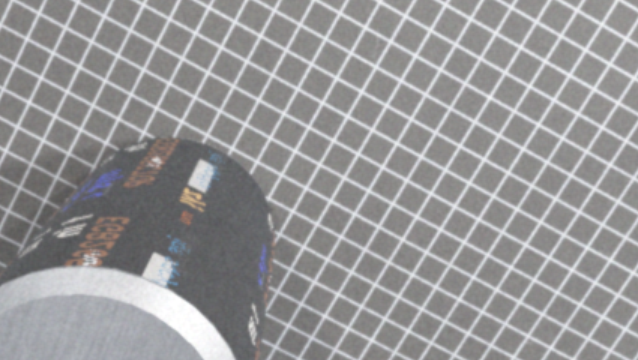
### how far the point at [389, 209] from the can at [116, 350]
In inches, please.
I'd say 5.4 in.

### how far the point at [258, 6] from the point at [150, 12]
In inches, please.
I'd say 1.3 in.

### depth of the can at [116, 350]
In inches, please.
The camera is 7.4 in from the can at [116, 350].

